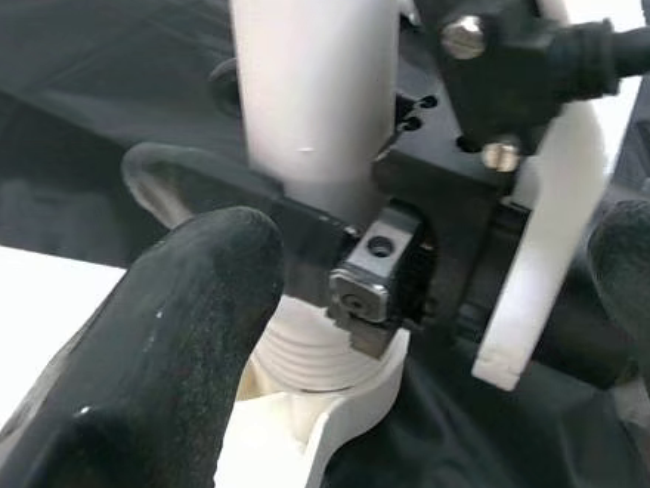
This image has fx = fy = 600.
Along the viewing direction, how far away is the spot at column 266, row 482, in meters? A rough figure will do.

Estimated at 0.18 m.

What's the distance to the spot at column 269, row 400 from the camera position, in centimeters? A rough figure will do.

Looks like 19 cm.

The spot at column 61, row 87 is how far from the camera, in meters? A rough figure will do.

Close to 0.32 m.

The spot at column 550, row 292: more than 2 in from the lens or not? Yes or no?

Yes.

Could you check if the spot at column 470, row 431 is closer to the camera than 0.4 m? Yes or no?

Yes.

